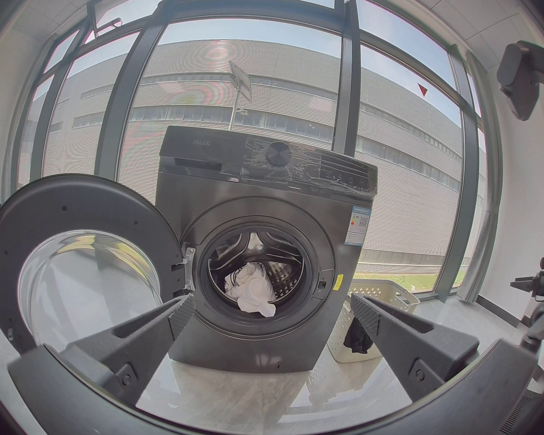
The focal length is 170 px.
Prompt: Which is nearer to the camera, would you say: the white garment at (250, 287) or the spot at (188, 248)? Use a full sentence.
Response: The nearer to the camera, of the white garment at (250, 287) and the spot at (188, 248), is the spot at (188, 248).

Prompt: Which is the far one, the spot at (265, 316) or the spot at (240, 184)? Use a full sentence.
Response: Measured from the camera, the farther of the spot at (265, 316) and the spot at (240, 184) is the spot at (265, 316).

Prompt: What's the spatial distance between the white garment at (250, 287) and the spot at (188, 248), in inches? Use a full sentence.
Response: The spot at (188, 248) lies at a distance from the white garment at (250, 287) of about 9.4 inches.

